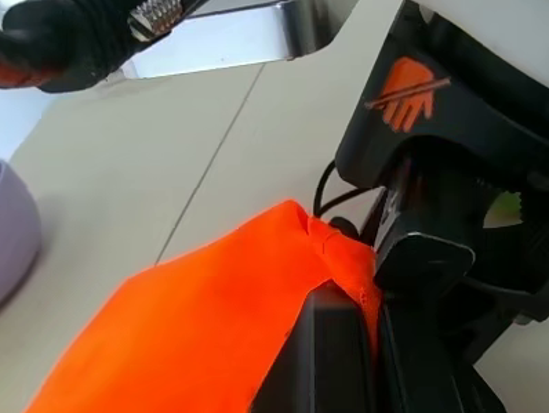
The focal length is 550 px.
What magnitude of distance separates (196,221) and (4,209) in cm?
15.9

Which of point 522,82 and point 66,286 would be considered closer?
point 522,82

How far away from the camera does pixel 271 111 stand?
1.136 ft

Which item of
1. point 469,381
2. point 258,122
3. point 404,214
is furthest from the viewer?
point 258,122

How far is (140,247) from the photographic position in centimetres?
33.5

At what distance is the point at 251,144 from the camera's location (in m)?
0.333

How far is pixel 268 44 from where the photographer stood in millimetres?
99

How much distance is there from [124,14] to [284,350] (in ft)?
0.162

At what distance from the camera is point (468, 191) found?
0.087 m

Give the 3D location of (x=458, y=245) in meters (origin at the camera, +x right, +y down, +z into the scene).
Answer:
(0.028, 0.006, 0.081)

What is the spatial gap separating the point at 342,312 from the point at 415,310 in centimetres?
1.0

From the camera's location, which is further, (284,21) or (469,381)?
(284,21)

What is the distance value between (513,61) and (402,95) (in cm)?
1.9

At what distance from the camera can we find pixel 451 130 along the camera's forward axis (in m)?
0.083

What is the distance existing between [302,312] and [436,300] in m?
0.028

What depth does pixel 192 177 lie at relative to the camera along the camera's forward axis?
1.158 feet

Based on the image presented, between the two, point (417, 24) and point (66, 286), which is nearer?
point (417, 24)

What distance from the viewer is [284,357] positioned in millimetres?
71

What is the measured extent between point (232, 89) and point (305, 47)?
0.313 meters

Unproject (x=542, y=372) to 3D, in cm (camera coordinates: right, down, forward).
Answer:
(7.2, 4.4, 13.9)

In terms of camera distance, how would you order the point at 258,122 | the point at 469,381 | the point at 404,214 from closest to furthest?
the point at 469,381, the point at 404,214, the point at 258,122

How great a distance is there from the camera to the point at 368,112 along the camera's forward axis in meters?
0.093

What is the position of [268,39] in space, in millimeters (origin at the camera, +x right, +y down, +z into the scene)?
(-1, -29, 99)
